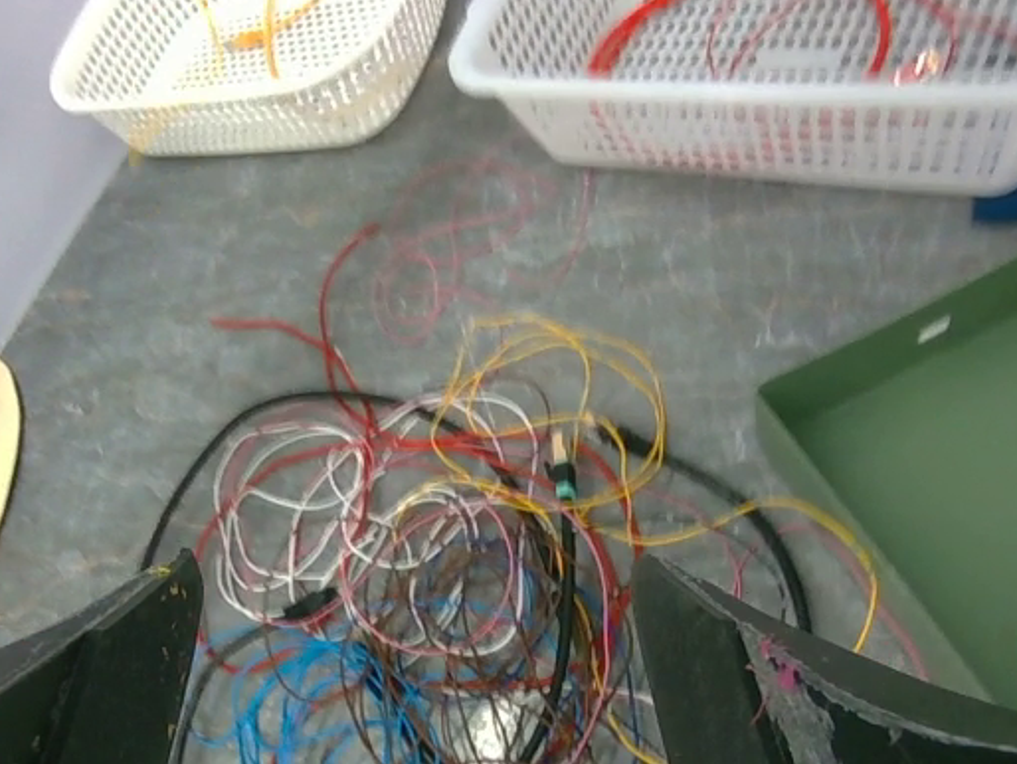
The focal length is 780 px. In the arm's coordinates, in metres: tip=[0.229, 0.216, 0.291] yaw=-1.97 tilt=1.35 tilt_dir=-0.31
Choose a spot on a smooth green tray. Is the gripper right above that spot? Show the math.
Smooth green tray: pixel (919, 432)
Where the gripper would land: (629, 746)
Offset right in the picture ≈ 0.161 m
Offset up in the picture ≈ 0.142 m
Picture right, in the arm's axes = (cos(yaw), sin(yaw)) = (cos(-1.97), sin(-1.97)) = (-0.389, -0.921)
Picture up, in the arm's axes = (-sin(yaw), cos(yaw)) = (0.921, -0.389)
Move = offset right × picture right + offset up × picture up = 0.161 × (-0.389, -0.921) + 0.142 × (0.921, -0.389) = (0.068, -0.204) m
Goal = tip + move = (0.229, 0.216) + (0.068, -0.204) = (0.297, 0.012) m
Length of the move = √(0.068² + (-0.204)²) = 0.215 m
Lined up (within 0.02 m)? 0.215 ≥ 0.02, so no
